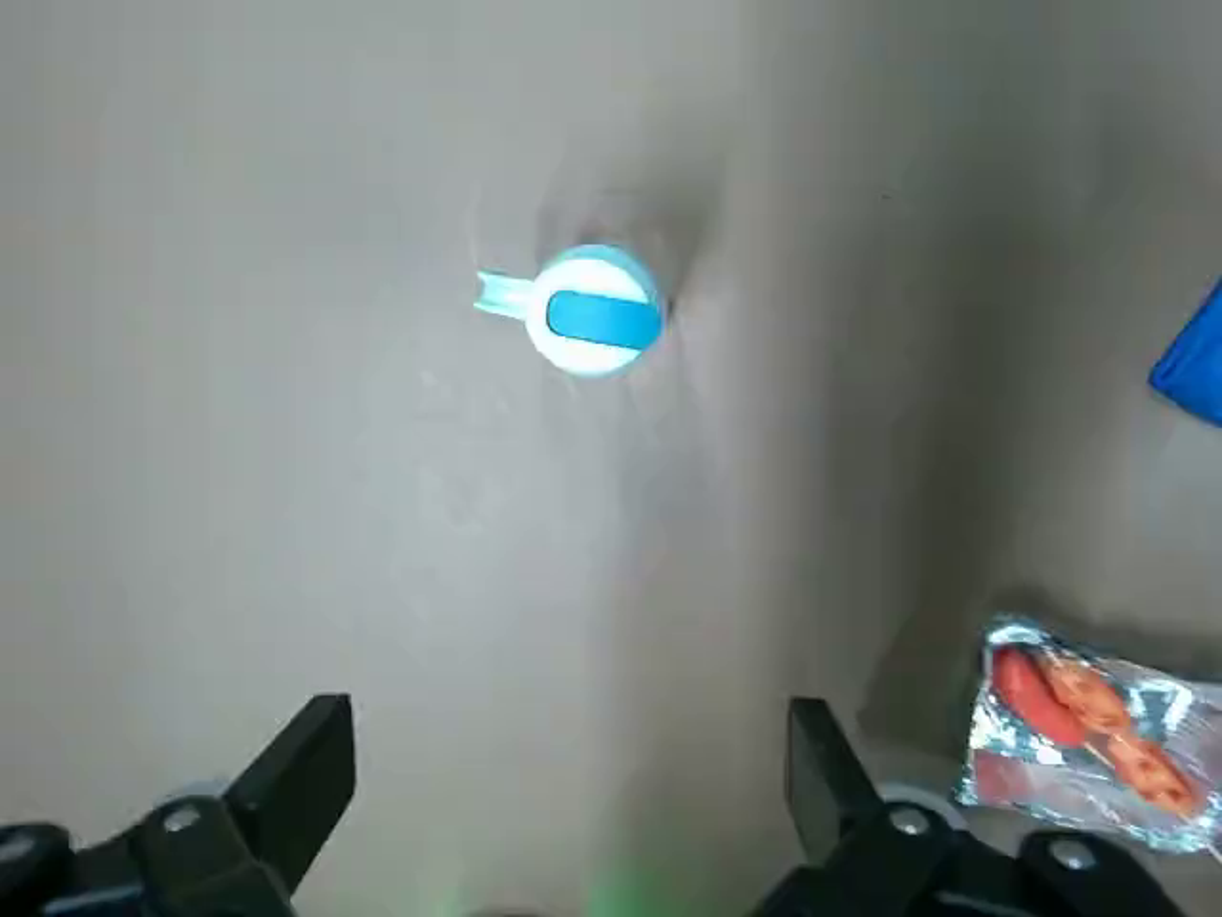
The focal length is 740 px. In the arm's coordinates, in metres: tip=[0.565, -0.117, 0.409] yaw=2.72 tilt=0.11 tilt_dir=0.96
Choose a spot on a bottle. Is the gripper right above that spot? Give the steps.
Bottle: at (592, 321)
Spot straight below the gripper: (624, 406)
Gap right in the image ~ -0.010 m
Gap up in the image ~ 0.071 m
Image right, in the arm's axes = (cos(yaw), sin(yaw)) = (cos(2.72), sin(2.72)) = (-0.912, 0.409)
Image up, in the arm's axes = (-sin(yaw), cos(yaw)) = (-0.409, -0.912)
Move = gap right * image right + gap up * image up = -0.010 * (-0.912, 0.409) + 0.071 * (-0.409, -0.912) = (-0.020, -0.069) m
Goal = tip + move = (0.565, -0.117) + (-0.020, -0.069) = (0.545, -0.186) m
Length of the move = sqrt((-0.020)**2 + (-0.069)**2) = 0.072 m
Lined up (within 0.02 m)? 0.072 >= 0.02, so no
